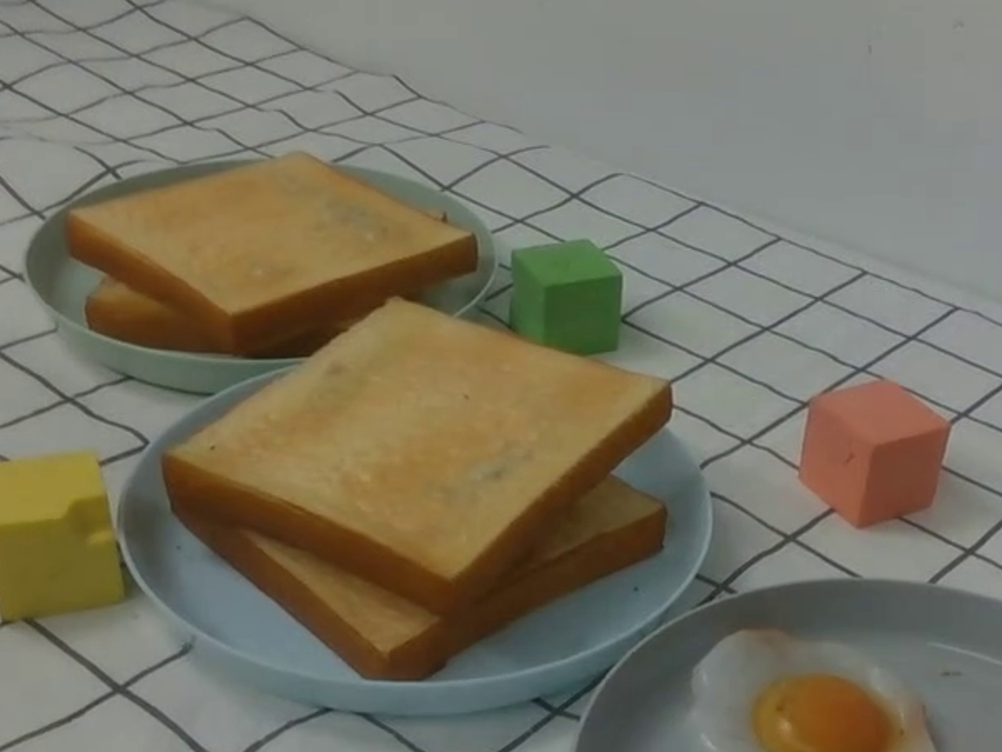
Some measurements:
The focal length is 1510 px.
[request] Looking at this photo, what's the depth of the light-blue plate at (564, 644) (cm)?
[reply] roughly 46.0 cm
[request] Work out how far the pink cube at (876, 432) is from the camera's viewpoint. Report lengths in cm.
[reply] roughly 51.1 cm
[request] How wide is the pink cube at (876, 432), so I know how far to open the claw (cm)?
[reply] roughly 4.8 cm
